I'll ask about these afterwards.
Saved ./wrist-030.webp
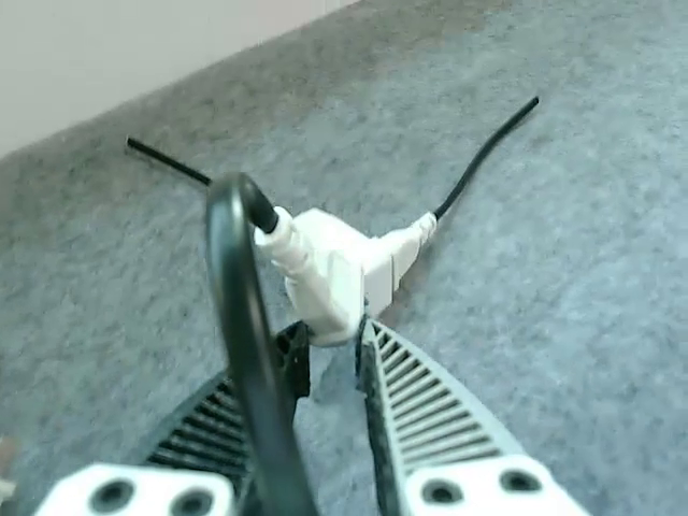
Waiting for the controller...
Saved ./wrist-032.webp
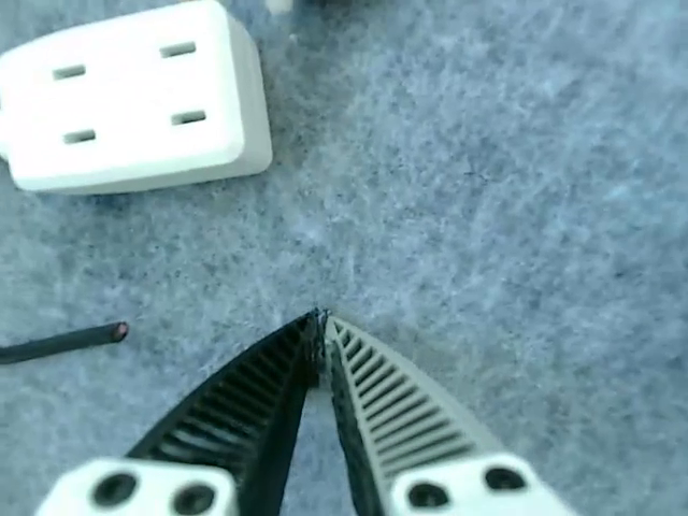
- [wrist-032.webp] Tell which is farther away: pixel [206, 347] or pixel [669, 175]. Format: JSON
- {"answer": "pixel [206, 347]"}
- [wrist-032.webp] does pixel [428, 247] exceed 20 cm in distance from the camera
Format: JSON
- {"answer": false}
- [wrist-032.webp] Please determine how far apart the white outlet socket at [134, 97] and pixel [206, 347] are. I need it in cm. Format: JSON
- {"answer_cm": 6.3}
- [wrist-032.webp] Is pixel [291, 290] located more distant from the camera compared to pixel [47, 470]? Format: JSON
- {"answer": false}
